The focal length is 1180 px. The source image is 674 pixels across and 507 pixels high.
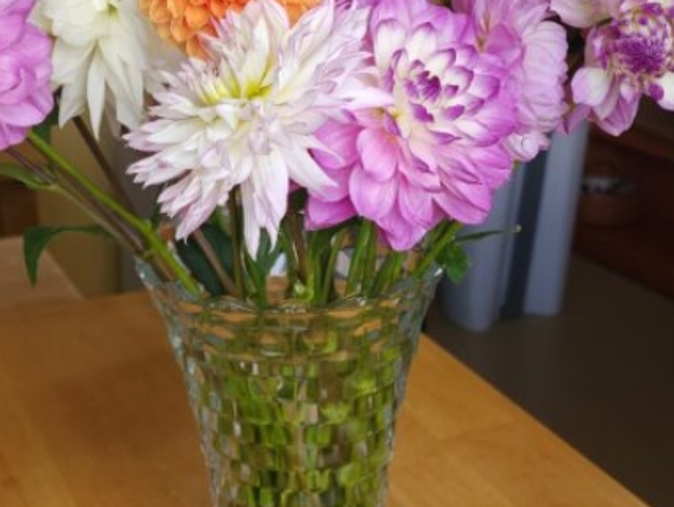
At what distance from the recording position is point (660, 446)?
220 centimetres

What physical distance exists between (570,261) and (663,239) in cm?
23

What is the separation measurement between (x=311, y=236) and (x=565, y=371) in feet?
6.46

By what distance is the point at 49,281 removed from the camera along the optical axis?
163 cm

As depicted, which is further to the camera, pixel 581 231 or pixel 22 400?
pixel 581 231

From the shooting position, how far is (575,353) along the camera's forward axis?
2.56m

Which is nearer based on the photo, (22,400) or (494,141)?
(494,141)

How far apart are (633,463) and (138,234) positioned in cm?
169

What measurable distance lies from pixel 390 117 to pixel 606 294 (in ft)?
8.02

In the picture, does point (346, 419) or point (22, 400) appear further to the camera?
point (22, 400)

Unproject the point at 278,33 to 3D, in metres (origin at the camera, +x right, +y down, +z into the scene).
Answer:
(-0.02, -0.09, 0.47)

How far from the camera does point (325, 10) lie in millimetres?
470

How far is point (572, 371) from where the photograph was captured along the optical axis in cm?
248

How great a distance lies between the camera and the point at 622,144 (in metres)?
3.06

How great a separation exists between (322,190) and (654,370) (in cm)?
211

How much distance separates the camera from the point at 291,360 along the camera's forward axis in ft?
1.99

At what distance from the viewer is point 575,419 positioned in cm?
229

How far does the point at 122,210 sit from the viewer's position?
59 centimetres

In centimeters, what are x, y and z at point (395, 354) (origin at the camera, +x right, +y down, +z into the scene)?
(3, 5, 64)

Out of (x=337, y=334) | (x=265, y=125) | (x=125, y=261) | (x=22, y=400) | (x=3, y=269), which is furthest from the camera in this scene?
(x=125, y=261)

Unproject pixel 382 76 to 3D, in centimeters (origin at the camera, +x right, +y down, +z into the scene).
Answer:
(2, -7, 48)

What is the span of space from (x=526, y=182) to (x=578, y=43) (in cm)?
202

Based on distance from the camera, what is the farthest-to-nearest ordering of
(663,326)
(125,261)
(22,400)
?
1. (663,326)
2. (125,261)
3. (22,400)
